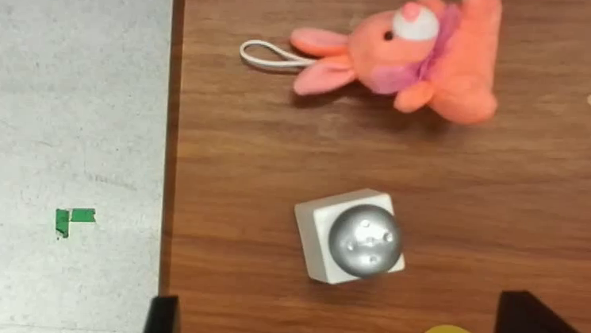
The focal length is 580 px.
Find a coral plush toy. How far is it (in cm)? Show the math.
Pixel: (416, 52)
Edge pixels: (246, 42), (495, 56)
Size in the image = sqrt((495 - 246)^2 + (56 - 42)^2) = 249 px
Actual size ≈ 10.8 cm
Depth = focal length * actual size / size in the image = 580 * 10.8 / 249 = 25.2 cm
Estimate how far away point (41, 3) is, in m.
1.047
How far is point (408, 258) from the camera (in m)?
0.275
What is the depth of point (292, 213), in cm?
27.7
